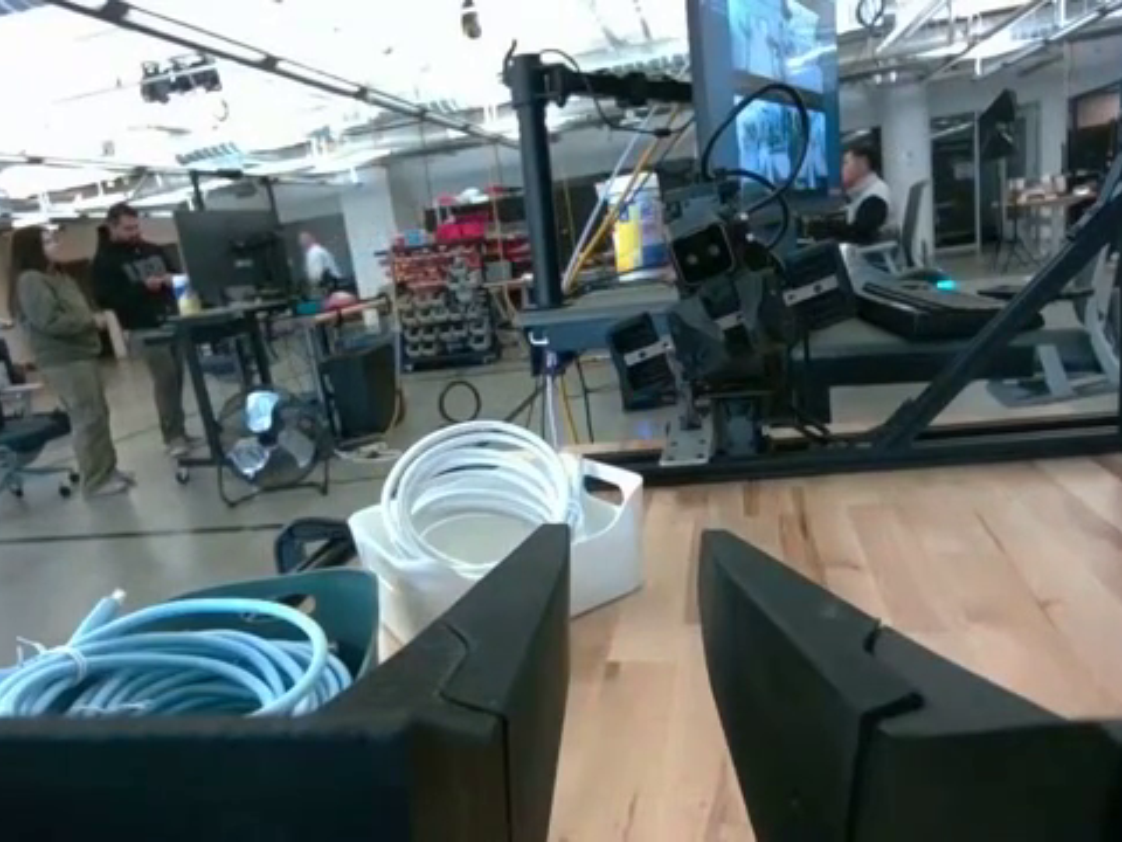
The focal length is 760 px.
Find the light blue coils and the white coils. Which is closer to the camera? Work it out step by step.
Light blue coils: at (162, 656), depth ~ 39.4 cm
White coils: at (485, 506), depth ~ 57.8 cm
Compare the depths: 39.4 < 57.8
Closer: light blue coils
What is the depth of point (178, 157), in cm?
521.7
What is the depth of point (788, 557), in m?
0.564
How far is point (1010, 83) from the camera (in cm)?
423.1
